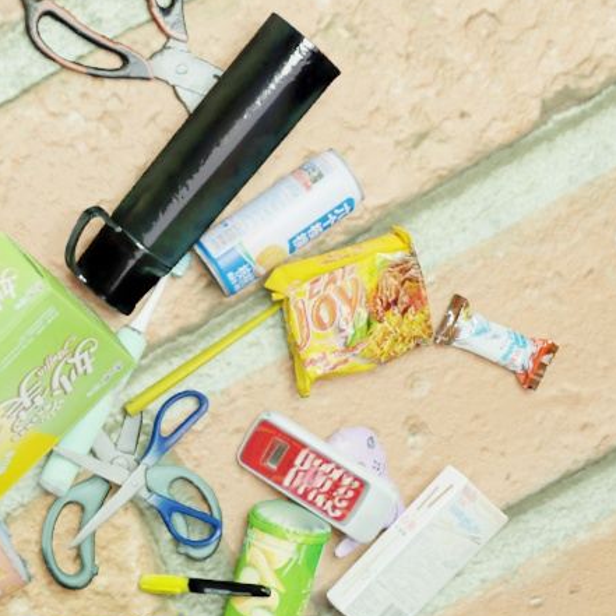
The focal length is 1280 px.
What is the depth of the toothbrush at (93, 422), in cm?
103.5
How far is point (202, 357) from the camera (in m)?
1.043
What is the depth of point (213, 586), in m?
1.071
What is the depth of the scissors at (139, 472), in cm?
105.1
